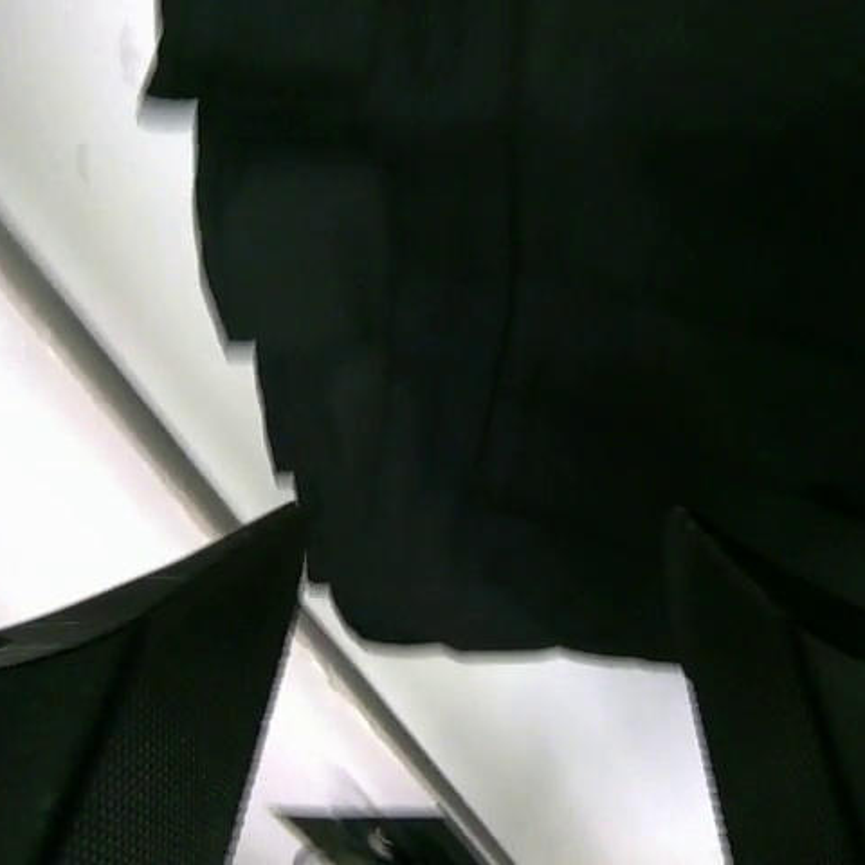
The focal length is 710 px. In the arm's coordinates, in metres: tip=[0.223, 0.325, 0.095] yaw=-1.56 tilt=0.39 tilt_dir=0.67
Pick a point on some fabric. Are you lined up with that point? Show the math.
Fabric: at (572, 269)
Spot straight below the gripper: (549, 376)
Offset right in the image ≈ 0.005 m
Offset up in the image ≈ 0.033 m
Image right, in the arm's axes = (cos(yaw), sin(yaw)) = (cos(-1.56), sin(-1.56)) = (0.011, -1.000)
Image up, in the arm's axes = (-sin(yaw), cos(yaw)) = (1.000, 0.011)
Move = offset right * image right + offset up * image up = 0.005 * (0.011, -1.000) + 0.033 * (1.000, 0.011) = (0.033, -0.005) m
New position = tip + move = (0.223, 0.325) + (0.033, -0.005) = (0.256, 0.320) m
Length of the move = sqrt(0.033^2 + (-0.005)^2) = 0.033 m
Lined up (within 0.02 m)? 0.033 >= 0.02, so no
